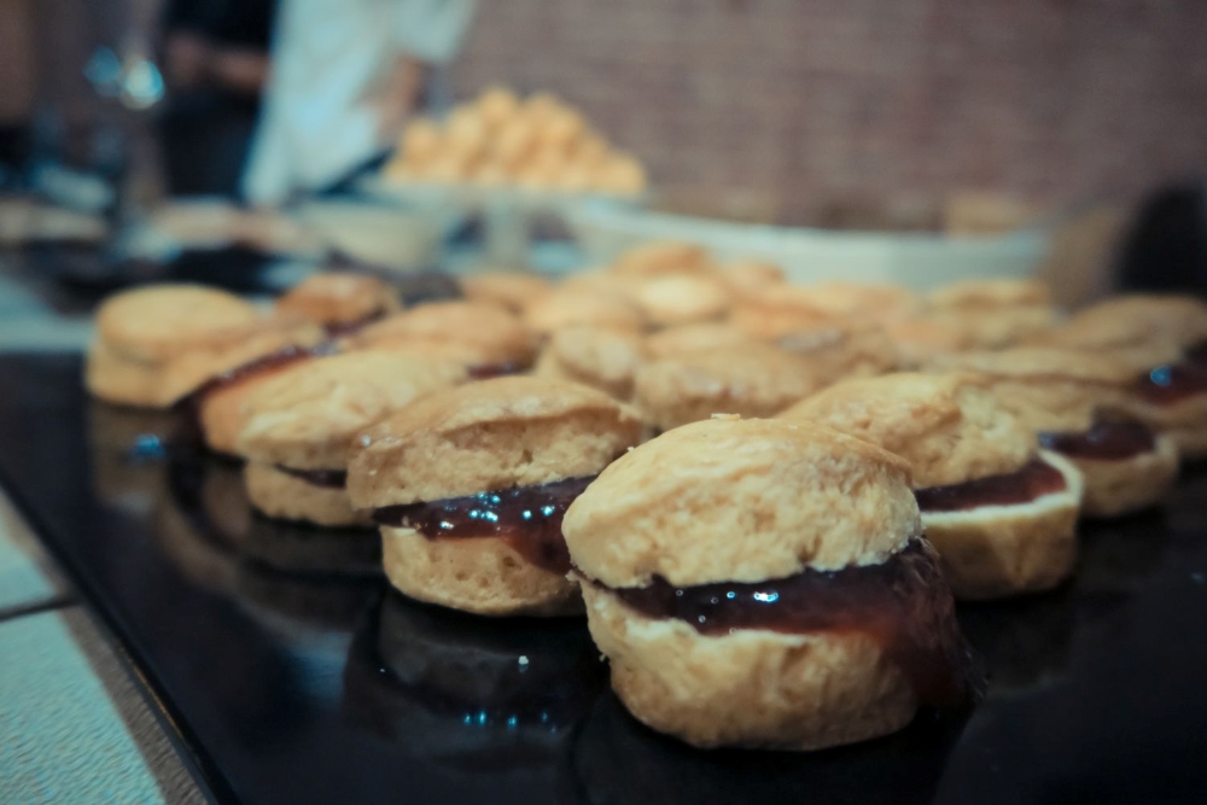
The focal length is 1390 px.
- The scone crust seen at (740,506): how long? Roughly is fine. Spell it out.
- six centimetres
